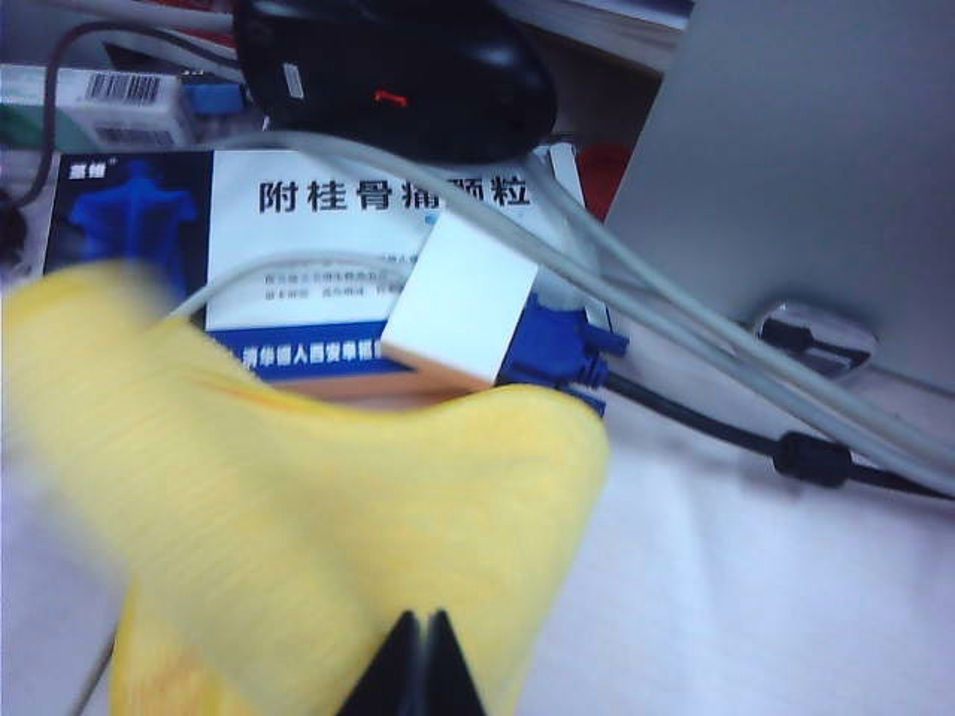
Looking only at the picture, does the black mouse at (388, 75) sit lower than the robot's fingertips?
No.

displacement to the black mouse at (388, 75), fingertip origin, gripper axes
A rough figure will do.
1 inch left, 2 inches up and 7 inches forward in the gripper frame.

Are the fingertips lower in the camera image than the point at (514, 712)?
No.

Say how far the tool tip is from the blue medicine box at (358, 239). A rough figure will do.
Approximately 7 inches.

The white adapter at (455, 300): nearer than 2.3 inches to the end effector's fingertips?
No

